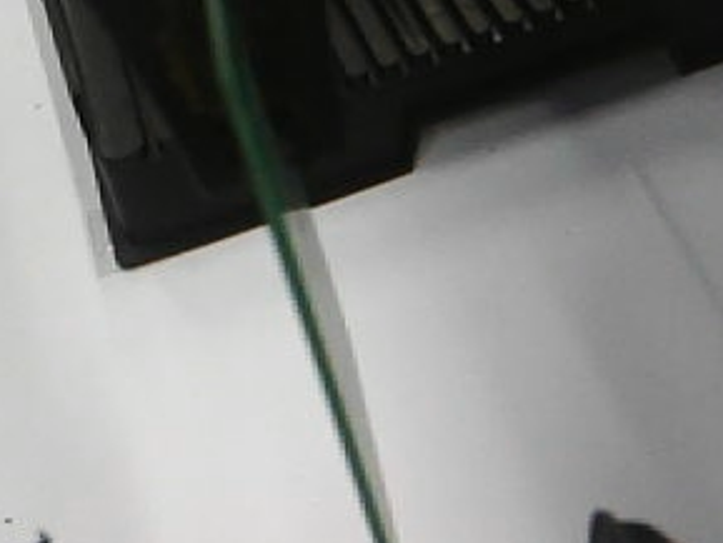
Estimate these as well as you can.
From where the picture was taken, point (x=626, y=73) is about 37.9 centimetres away.
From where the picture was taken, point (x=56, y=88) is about 40.3 centimetres away.
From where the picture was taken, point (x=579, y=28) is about 35.6 centimetres away.
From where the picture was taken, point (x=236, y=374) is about 33.6 centimetres away.
